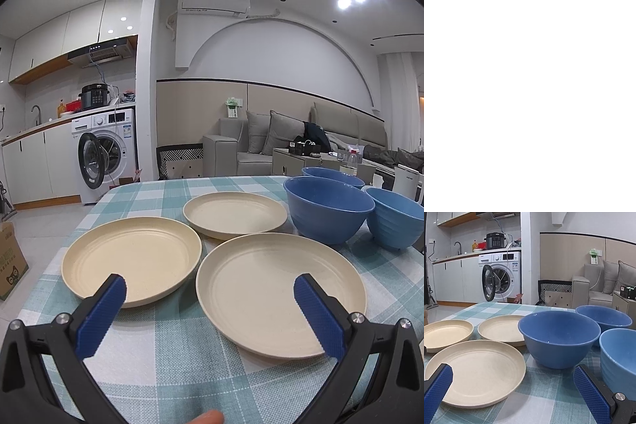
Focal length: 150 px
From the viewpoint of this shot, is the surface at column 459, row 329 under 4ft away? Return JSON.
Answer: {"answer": true}
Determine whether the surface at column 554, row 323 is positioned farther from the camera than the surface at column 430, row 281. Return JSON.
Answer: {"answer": false}
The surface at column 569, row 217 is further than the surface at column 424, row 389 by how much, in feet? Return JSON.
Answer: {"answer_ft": 6.0}
